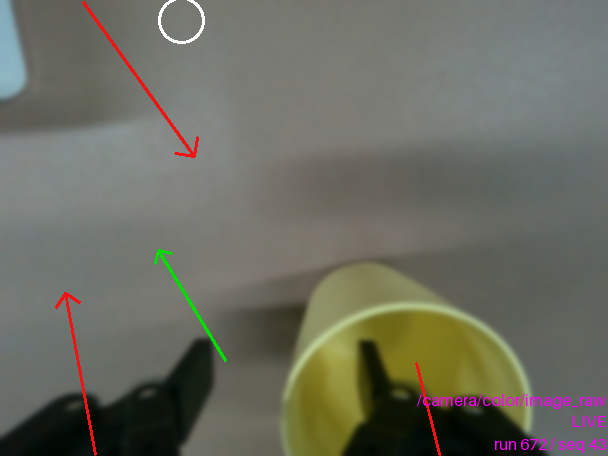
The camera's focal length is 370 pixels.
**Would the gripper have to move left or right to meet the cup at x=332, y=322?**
Right

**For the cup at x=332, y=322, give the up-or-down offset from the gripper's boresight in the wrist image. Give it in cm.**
Up by 4.1 centimetres

